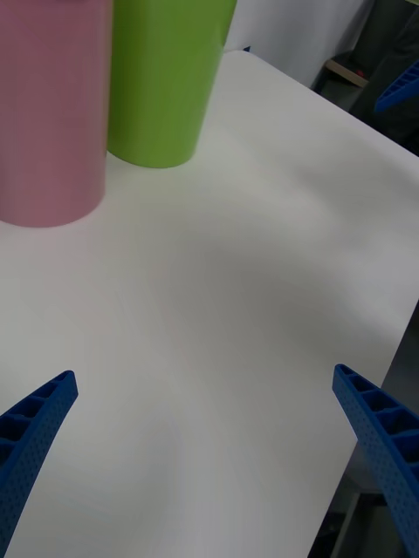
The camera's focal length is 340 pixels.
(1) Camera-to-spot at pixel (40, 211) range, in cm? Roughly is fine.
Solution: 36 cm.
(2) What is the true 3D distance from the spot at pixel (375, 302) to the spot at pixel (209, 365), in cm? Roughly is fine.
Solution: 25 cm.
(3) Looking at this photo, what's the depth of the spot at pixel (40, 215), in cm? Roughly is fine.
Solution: 37 cm.
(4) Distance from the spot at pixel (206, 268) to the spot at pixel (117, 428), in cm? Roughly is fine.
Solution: 20 cm.
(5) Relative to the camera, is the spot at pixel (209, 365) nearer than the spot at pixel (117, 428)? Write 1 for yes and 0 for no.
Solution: 0
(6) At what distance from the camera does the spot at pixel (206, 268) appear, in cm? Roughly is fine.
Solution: 41 cm.
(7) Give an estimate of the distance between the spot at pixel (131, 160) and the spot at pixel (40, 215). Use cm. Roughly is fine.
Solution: 17 cm.
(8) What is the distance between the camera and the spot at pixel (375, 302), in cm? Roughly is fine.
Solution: 44 cm.
